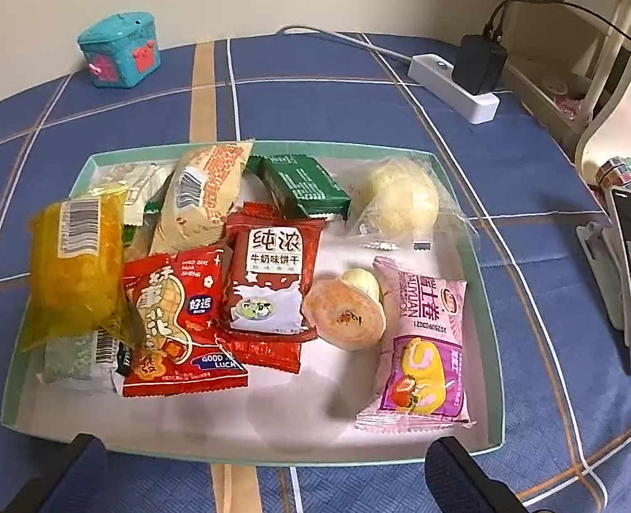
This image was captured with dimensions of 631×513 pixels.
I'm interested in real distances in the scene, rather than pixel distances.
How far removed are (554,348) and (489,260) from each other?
0.085 metres

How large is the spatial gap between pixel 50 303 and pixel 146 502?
0.121 metres

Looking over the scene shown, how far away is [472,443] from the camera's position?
197 millimetres

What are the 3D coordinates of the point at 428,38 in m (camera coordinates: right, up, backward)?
(0.198, 0.372, -0.557)

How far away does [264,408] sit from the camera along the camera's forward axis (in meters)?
0.203

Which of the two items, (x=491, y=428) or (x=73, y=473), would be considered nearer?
(x=73, y=473)

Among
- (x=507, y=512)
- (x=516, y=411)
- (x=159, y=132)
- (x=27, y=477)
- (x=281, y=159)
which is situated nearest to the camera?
(x=507, y=512)

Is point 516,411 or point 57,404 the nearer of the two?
point 57,404

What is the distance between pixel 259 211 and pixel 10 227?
0.766ft

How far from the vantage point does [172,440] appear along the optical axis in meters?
0.186

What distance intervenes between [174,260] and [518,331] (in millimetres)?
237

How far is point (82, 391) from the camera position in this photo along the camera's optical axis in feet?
0.634

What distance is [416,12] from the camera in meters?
0.518

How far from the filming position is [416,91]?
430 mm

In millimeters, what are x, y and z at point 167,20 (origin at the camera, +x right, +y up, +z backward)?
(-192, 349, -449)

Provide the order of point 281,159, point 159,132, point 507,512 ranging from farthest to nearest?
point 159,132 > point 281,159 > point 507,512

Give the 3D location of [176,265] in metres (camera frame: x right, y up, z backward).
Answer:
(-0.074, -0.004, -0.197)

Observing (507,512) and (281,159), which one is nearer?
(507,512)

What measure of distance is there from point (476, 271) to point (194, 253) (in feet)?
0.581

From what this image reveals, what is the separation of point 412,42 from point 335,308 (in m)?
0.514

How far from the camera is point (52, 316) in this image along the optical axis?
16.0 cm

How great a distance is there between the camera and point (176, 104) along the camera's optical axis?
0.376 m

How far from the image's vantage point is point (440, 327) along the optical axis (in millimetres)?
201
